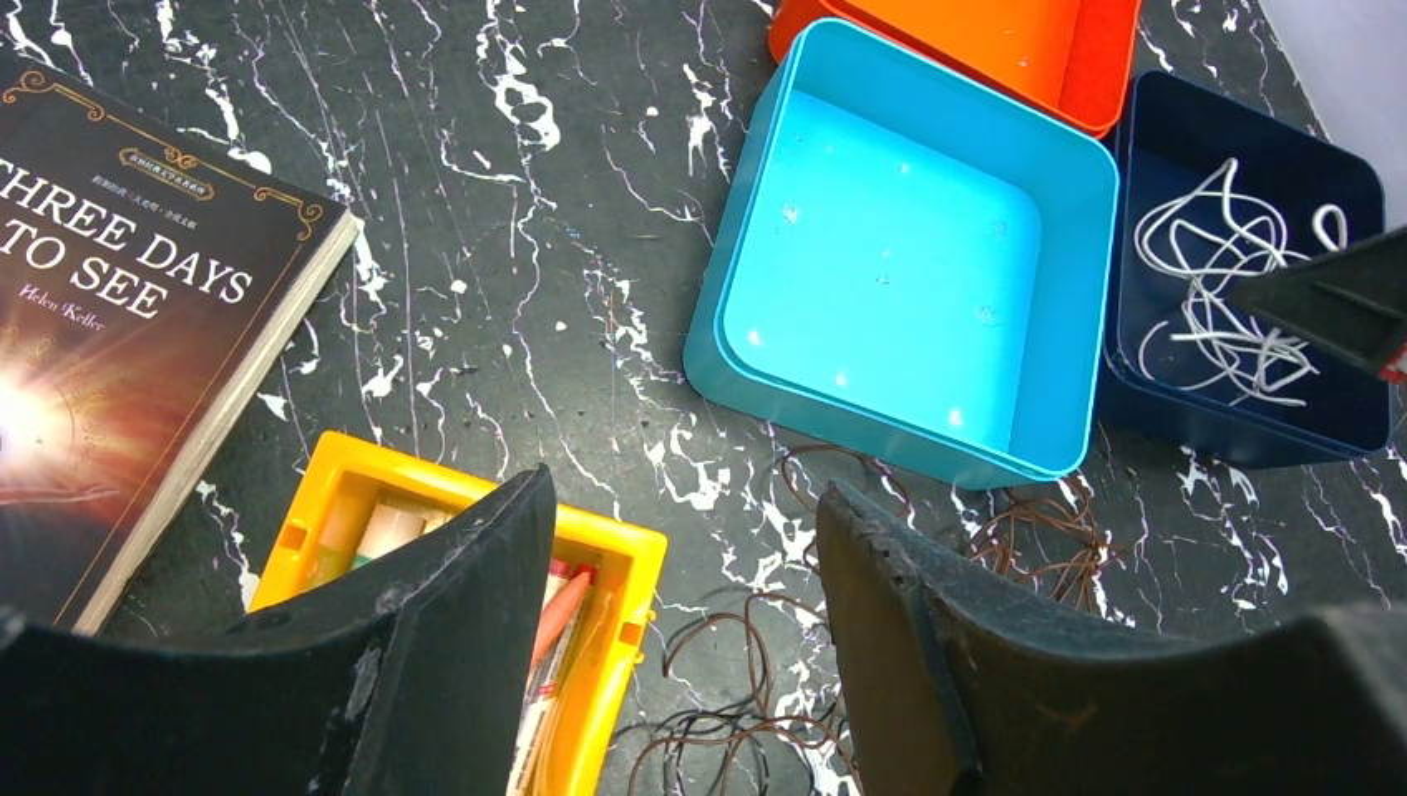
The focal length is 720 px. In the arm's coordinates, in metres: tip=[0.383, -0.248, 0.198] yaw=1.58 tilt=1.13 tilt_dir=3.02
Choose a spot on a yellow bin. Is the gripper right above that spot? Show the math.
Yellow bin: pixel (623, 556)
Where the gripper would land: (601, 522)
Error right in the picture ~ 0.009 m
Error up in the picture ~ -0.011 m
Picture right, in the arm's axes = (cos(yaw), sin(yaw)) = (cos(1.58), sin(1.58)) = (-0.009, 1.000)
Picture up, in the arm's axes = (-sin(yaw), cos(yaw)) = (-1.000, -0.009)
Move = error right * picture right + error up * picture up = 0.009 * (-0.009, 1.000) + (-0.011) * (-1.000, -0.009) = (0.011, 0.009) m
New position = tip + move = (0.383, -0.248) + (0.011, 0.009) = (0.394, -0.239) m
Distance to move = sqrt(0.011**2 + 0.009**2) = 0.014 m
Lined up (within 0.02 m)? 0.014 < 0.02, so yes
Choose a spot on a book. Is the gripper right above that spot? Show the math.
Book: pixel (116, 332)
Where the gripper would land: (601, 522)
Error right in the picture ~ -0.181 m
Error up in the picture ~ 0.073 m
Picture right, in the arm's axes = (cos(yaw), sin(yaw)) = (cos(1.58), sin(1.58)) = (-0.009, 1.000)
Picture up, in the arm's axes = (-sin(yaw), cos(yaw)) = (-1.000, -0.009)
Move = error right * picture right + error up * picture up = -0.181 * (-0.009, 1.000) + 0.073 * (-1.000, -0.009) = (-0.071, -0.182) m
New position = tip + move = (0.383, -0.248) + (-0.071, -0.182) = (0.312, -0.430) m
Distance to move = sqrt((-0.071)**2 + (-0.182)**2) = 0.195 m
Lined up (within 0.02 m)? 0.195 >= 0.02, so no
